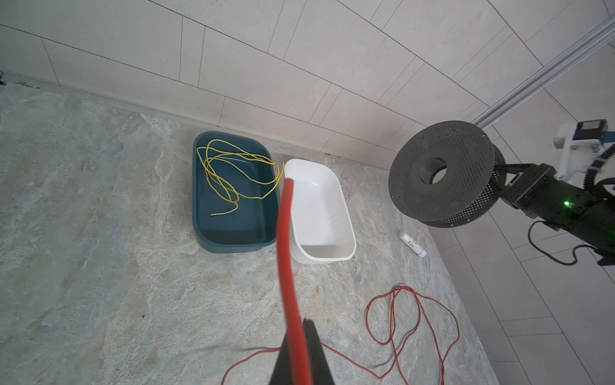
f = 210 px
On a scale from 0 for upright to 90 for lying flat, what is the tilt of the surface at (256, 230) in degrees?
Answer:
86°.
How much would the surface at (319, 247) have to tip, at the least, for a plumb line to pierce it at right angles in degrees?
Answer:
2°.
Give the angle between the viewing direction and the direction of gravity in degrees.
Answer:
46°.
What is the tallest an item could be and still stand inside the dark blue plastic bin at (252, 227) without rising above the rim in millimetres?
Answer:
59 mm.
